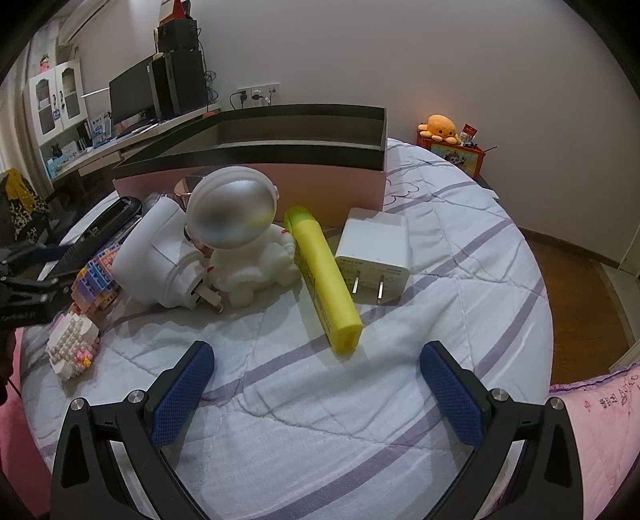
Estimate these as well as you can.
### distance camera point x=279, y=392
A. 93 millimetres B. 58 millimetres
A

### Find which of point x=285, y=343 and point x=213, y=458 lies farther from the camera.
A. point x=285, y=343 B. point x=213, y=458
A

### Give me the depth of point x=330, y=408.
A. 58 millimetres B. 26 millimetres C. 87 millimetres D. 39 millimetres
C

